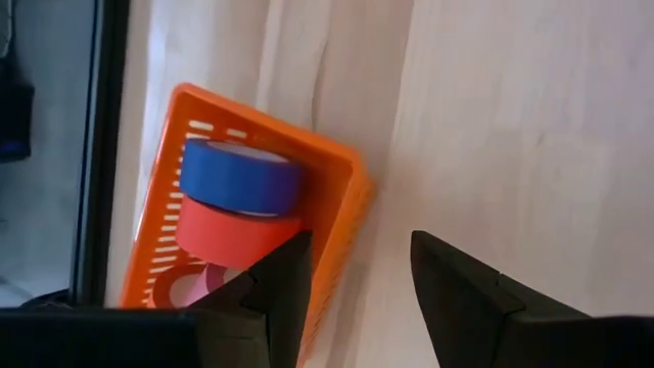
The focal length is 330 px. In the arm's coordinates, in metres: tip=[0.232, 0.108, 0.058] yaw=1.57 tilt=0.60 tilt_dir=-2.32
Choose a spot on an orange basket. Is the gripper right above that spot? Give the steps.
Orange basket: at (207, 117)
Where the gripper would land: (410, 229)
Offset right in the picture ~ -0.090 m
Offset up in the picture ~ 0.058 m
Picture right, in the arm's axes = (cos(yaw), sin(yaw)) = (cos(1.57), sin(1.57)) = (0.001, 1.000)
Picture up, in the arm's axes = (-sin(yaw), cos(yaw)) = (-1.000, 0.001)
Move = offset right * picture right + offset up * picture up = -0.090 * (0.001, 1.000) + 0.058 * (-1.000, 0.001) = (-0.058, -0.090) m
New position = tip + move = (0.232, 0.108) + (-0.058, -0.090) = (0.174, 0.018) m
Distance to move = sqrt((-0.058)**2 + (-0.090)**2) = 0.107 m
Lined up (within 0.02 m)? 0.107 >= 0.02, so no
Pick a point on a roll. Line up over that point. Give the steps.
Roll: at (239, 178)
Where the gripper would land: (410, 229)
Offset right in the picture ~ -0.061 m
Offset up in the picture ~ 0.025 m
Picture right, in the arm's axes = (cos(yaw), sin(yaw)) = (cos(1.57), sin(1.57)) = (0.001, 1.000)
Picture up, in the arm's axes = (-sin(yaw), cos(yaw)) = (-1.000, 0.001)
Move = offset right * picture right + offset up * picture up = -0.061 * (0.001, 1.000) + 0.025 * (-1.000, 0.001) = (-0.025, -0.061) m
New position = tip + move = (0.232, 0.108) + (-0.025, -0.061) = (0.207, 0.047) m
Distance to move = sqrt((-0.025)**2 + (-0.061)**2) = 0.066 m
Already lined up (within 0.02 m)? 0.066 >= 0.02, so no
